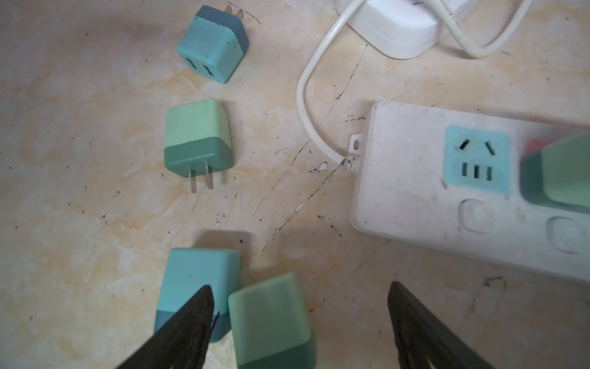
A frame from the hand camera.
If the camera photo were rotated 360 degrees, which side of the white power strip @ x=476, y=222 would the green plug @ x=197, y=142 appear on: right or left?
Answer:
left
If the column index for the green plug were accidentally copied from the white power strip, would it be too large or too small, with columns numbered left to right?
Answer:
too large
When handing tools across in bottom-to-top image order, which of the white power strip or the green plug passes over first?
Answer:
the white power strip
